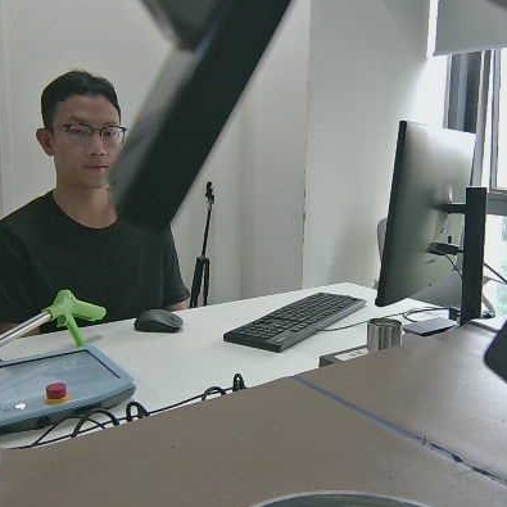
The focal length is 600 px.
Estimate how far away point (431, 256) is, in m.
1.21
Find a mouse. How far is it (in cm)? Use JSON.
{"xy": [155, 320], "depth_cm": 129.9}
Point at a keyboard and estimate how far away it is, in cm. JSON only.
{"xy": [281, 329], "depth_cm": 128.6}
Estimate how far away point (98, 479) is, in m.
0.54
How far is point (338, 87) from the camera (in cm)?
246.6
